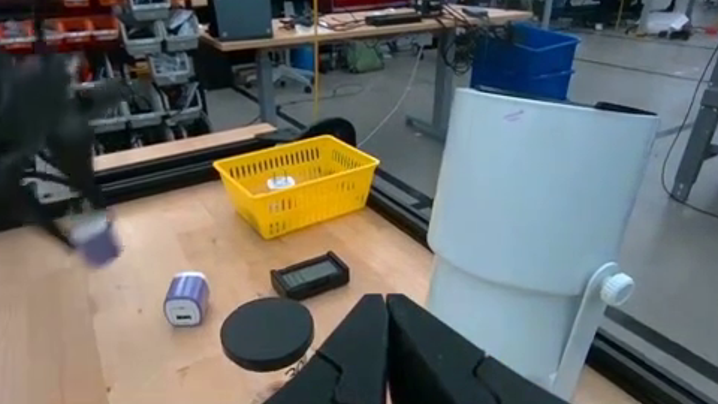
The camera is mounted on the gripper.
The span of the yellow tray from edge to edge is 15.8 centimeters.
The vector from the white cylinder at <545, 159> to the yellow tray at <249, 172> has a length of 39.7 centimeters.
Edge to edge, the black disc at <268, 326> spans 4.7 centimeters.
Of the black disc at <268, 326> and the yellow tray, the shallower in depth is the black disc.
